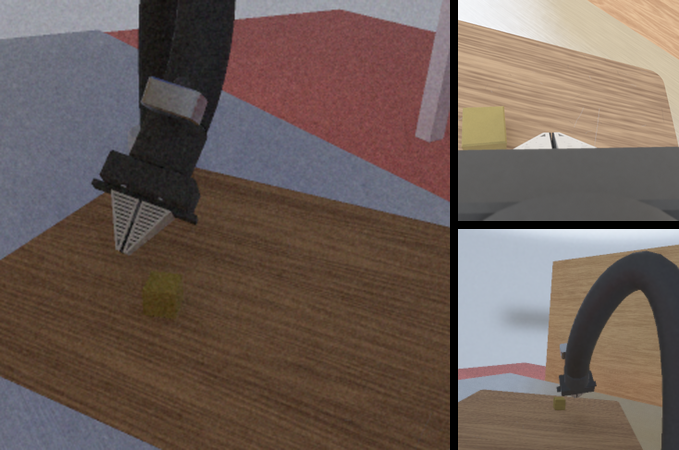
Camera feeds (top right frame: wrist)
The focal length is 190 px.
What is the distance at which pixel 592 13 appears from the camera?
0.272 meters

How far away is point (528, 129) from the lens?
0.159 meters

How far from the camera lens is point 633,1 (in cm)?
51.0

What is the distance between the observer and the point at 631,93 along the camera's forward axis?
0.218 metres

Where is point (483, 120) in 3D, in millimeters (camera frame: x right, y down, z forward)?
(-57, 7, 122)

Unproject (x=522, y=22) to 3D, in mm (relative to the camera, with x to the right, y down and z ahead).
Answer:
(-55, -104, 222)

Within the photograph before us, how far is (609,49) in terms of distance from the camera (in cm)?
24.4

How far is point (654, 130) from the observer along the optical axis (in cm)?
20.2

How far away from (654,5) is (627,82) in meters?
0.373

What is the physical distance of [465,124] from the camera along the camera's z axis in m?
0.117

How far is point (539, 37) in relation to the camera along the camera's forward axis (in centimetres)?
21.8

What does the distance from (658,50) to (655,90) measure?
0.232ft

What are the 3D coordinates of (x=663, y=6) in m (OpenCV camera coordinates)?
(0.216, -0.241, 0.486)

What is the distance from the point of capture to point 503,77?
176 millimetres
